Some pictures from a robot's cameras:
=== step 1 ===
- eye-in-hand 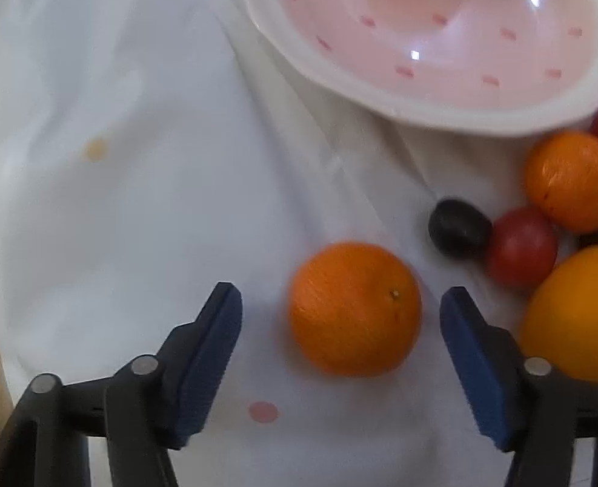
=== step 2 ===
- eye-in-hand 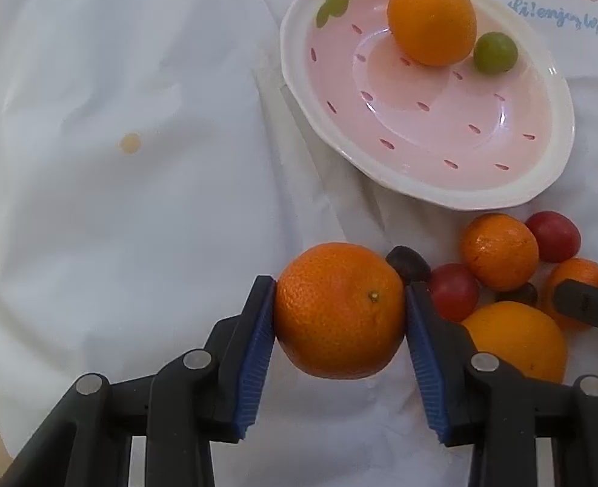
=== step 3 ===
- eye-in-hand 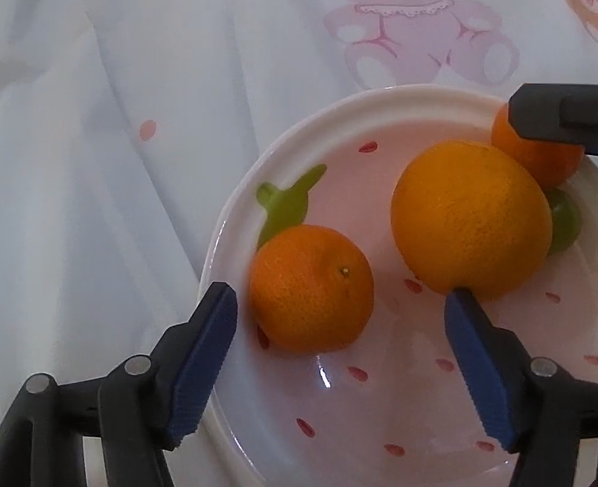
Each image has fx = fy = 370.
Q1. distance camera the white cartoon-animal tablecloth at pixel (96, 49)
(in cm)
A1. 17 centimetres

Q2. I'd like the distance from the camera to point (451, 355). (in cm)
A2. 14 centimetres

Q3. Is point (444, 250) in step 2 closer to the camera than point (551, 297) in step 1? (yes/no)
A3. no

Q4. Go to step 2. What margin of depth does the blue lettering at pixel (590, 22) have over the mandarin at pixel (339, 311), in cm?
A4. 12 centimetres

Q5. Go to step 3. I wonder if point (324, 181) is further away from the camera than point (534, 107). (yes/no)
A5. yes

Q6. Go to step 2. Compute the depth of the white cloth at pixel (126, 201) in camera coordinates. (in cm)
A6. 17 centimetres

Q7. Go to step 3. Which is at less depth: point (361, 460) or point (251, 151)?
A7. point (361, 460)

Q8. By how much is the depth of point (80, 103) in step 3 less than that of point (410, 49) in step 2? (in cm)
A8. 4 centimetres

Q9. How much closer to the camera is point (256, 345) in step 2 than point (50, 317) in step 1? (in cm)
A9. 5 centimetres

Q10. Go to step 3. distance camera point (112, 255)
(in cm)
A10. 14 centimetres

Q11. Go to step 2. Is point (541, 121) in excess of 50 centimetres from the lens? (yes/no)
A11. no

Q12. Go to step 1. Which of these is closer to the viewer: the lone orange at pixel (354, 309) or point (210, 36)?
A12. the lone orange at pixel (354, 309)

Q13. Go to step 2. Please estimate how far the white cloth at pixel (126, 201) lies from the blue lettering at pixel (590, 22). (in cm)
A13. 40 centimetres

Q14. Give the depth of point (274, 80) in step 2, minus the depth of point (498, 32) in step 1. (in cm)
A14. 6 centimetres

